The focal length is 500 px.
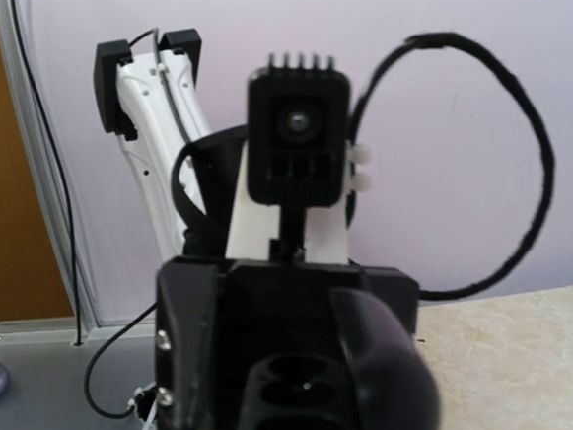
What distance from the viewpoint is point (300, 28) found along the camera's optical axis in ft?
2.157

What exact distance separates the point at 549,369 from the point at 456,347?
12.5 centimetres

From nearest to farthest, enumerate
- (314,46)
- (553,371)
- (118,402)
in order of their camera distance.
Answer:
(553,371) → (118,402) → (314,46)

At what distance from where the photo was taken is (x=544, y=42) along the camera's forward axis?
0.659 metres

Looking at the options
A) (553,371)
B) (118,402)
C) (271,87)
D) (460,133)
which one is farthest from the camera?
(460,133)

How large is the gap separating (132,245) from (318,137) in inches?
25.86

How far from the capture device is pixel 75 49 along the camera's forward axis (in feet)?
2.189

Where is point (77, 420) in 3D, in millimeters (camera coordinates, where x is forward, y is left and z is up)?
(583, 266, -260)

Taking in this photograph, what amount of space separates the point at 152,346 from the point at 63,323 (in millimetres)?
192

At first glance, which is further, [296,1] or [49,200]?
[49,200]

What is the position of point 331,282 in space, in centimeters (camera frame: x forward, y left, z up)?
(17.9, -1.6, -2.4)

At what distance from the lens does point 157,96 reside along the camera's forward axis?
15.29 inches

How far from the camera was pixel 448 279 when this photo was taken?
790mm

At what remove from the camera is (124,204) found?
748 mm

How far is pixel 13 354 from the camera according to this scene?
74.7 centimetres

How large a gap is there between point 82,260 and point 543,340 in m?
0.701

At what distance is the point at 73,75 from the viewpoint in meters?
0.680

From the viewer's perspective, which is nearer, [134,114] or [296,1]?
[134,114]

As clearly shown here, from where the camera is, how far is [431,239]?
766mm

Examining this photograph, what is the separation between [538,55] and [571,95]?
8.2 cm

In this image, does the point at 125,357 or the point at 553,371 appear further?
the point at 125,357

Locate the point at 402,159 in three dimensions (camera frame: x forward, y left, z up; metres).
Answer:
(0.723, -0.170, 0.082)

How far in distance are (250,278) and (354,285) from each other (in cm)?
3.7
